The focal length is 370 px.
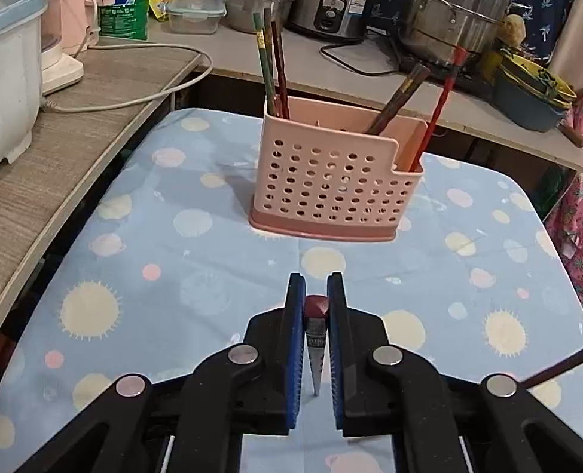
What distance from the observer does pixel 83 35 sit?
547 millimetres

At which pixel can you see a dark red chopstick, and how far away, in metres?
[316, 338], 0.122 metres

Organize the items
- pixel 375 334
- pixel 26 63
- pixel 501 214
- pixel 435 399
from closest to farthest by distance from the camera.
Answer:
pixel 435 399, pixel 375 334, pixel 26 63, pixel 501 214

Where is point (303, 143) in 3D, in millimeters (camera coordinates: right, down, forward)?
(11, -91, 352)

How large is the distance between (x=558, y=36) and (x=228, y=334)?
133.9 centimetres

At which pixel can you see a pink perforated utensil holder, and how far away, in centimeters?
[333, 183], 38.6 centimeters

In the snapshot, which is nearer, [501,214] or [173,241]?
[173,241]

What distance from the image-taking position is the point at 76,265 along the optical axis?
346 millimetres

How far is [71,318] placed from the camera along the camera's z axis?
0.308 m

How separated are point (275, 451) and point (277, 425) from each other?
0.239 meters

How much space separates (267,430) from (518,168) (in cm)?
104.3

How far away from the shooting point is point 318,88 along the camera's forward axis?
0.670 meters

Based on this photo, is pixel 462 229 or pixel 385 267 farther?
pixel 462 229

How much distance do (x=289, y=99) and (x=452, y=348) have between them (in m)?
0.324

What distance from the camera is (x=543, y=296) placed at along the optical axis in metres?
0.420

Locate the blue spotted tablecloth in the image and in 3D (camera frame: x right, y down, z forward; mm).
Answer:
[171,278], at (-123, 45, 364)

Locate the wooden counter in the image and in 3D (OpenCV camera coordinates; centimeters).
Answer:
(16,218), at (-27.5, -0.7, 29.2)

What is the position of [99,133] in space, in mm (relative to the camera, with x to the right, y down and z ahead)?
(-245, -122, 407)

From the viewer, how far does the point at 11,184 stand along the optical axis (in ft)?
1.043

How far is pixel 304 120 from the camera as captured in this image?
0.396m

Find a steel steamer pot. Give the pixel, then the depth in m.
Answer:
(458, 3), 0.678 m

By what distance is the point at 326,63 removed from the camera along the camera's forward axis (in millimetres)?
775
